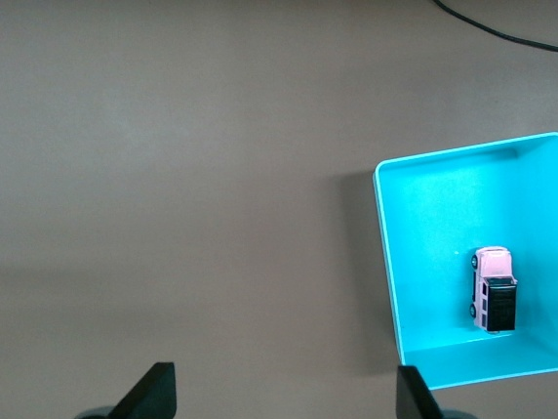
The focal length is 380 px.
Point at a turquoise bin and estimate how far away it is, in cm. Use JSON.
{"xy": [450, 202], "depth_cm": 56.7}
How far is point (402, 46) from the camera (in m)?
0.535
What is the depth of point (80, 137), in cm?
54.4
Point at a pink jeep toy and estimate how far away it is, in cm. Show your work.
Pixel: (493, 308)
Endpoints: (491, 331), (495, 246)
Size in pixels = sqrt((495 - 491)^2 + (331 - 246)^2) = 85 px
Physical size ≈ 12.0 cm
Distance from the camera = focal length * physical size / size in pixels = 380 * 12.0 / 85 = 53.6 cm
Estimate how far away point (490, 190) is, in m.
0.565
